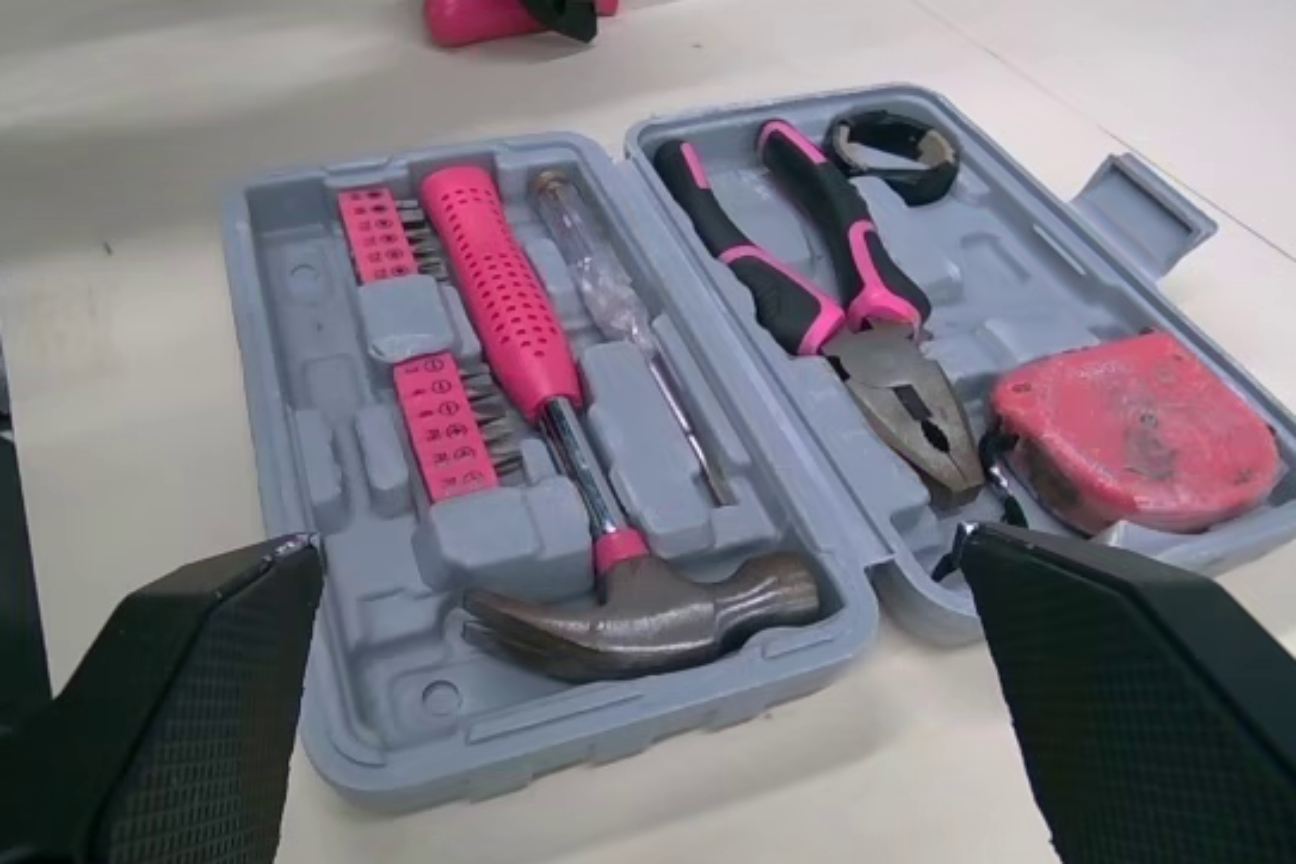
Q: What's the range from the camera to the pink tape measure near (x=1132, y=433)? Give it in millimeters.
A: Close to 228 mm.
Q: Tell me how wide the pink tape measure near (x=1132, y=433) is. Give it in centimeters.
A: Roughly 6.0 cm.
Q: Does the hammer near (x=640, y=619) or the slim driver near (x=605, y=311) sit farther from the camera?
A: Farther: the slim driver
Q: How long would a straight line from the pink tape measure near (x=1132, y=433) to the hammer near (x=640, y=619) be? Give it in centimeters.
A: The distance is about 13.3 cm.
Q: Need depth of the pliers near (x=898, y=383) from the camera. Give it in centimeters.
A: Approximately 24.5 cm.
